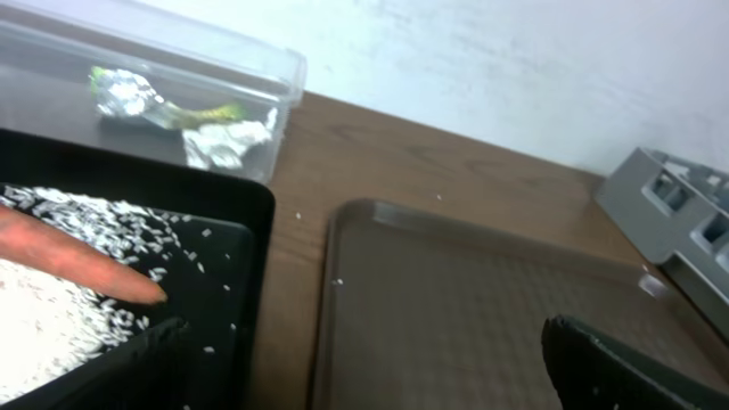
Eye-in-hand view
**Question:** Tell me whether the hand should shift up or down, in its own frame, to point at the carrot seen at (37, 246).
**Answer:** down

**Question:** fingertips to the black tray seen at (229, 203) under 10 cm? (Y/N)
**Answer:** N

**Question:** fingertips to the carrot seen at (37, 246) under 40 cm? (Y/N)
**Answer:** Y

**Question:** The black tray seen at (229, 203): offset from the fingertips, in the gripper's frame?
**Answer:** left: 10.9 cm, down: 5.5 cm, forward: 19.3 cm

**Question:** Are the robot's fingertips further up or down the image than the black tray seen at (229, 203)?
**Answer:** down

